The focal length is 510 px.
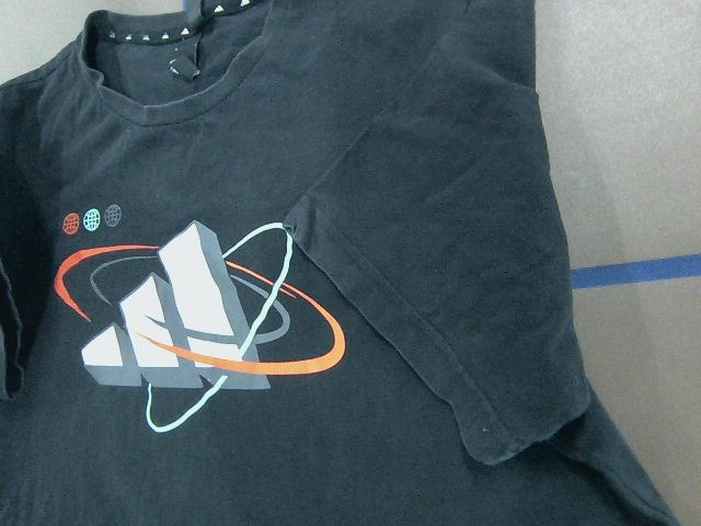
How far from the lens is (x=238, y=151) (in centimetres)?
35.0

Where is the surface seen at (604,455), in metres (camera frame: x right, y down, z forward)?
(0.111, 0.086, 0.223)

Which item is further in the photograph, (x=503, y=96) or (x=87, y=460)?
(x=87, y=460)

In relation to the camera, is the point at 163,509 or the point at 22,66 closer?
the point at 163,509

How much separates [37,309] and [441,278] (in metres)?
0.334

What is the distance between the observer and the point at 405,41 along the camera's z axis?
309 mm

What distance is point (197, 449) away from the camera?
32.7cm

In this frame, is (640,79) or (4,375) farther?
(4,375)

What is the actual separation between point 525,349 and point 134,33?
0.385 m

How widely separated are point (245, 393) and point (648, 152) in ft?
0.863

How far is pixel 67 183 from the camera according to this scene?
1.370 feet

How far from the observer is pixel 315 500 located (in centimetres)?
28.7

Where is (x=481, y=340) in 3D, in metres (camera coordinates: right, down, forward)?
(0.064, 0.039, 0.250)

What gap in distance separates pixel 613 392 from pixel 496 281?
0.075m

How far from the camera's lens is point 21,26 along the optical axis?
48.1cm

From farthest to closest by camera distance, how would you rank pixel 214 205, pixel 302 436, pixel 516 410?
pixel 214 205 > pixel 302 436 > pixel 516 410

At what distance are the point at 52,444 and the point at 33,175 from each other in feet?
0.737

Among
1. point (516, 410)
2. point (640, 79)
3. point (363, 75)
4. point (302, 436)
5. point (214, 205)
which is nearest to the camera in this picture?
point (516, 410)

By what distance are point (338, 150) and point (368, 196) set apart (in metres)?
0.040

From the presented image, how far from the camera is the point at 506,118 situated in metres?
0.264

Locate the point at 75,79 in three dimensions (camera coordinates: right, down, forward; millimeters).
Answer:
(-237, -156, 432)

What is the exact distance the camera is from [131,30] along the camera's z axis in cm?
41.3

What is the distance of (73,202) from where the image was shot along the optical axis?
16.18 inches
